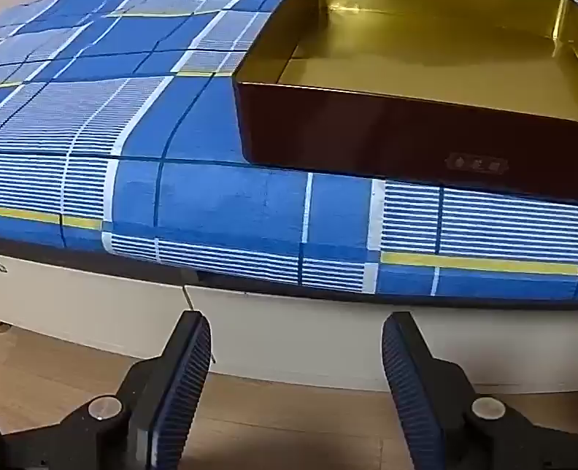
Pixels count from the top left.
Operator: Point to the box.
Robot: (459, 160)
